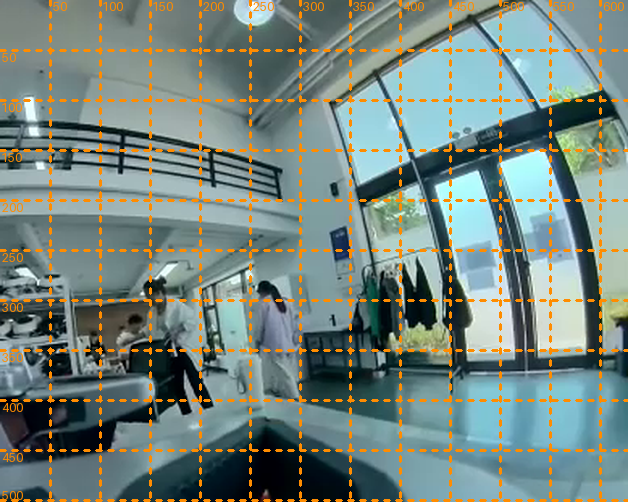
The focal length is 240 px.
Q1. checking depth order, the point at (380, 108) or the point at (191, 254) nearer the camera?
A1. The point at (380, 108)

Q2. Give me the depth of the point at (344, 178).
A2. Approximately 3.56 m

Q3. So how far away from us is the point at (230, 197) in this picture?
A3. Approximately 3.10 m

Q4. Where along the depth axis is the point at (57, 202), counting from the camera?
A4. Approximately 1.55 m

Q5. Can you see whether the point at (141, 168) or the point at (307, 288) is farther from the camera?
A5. The point at (307, 288)

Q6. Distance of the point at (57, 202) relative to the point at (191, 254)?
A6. Approximately 2.90 m

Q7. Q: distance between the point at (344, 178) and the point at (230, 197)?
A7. Approximately 1.63 m

